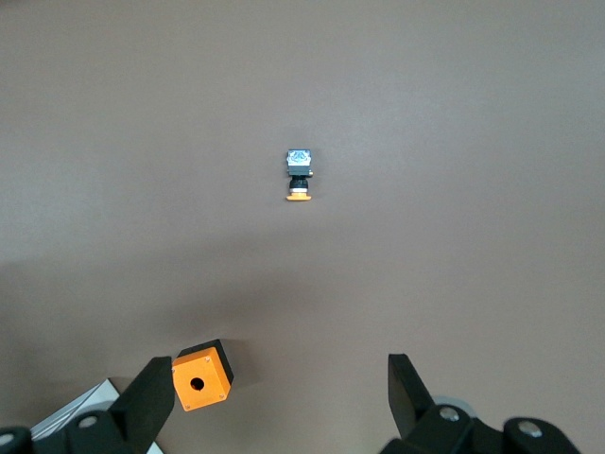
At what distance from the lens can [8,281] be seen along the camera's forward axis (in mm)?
615

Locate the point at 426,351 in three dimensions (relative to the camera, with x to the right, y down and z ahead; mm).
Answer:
(208, 209, 621)

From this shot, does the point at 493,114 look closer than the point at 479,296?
Yes

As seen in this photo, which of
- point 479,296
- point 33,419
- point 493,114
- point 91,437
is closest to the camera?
point 91,437

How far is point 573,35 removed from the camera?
1.806 ft

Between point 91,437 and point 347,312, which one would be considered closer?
point 91,437

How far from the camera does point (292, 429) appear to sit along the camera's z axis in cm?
64.4

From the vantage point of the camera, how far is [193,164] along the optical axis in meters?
0.586

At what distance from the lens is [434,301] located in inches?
24.00

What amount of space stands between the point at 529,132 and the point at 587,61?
0.434ft

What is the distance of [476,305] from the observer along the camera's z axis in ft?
1.999

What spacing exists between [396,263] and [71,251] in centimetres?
54.2

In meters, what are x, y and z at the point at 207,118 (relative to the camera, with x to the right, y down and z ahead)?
(-0.153, -0.173, 0.576)

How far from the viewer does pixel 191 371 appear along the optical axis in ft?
1.854

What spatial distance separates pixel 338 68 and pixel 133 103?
1.073 ft

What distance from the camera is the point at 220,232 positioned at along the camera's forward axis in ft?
1.967

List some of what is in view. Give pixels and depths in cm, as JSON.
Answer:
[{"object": "orange box", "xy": [202, 375], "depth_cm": 56.7}]

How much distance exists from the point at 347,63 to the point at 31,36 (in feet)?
1.612
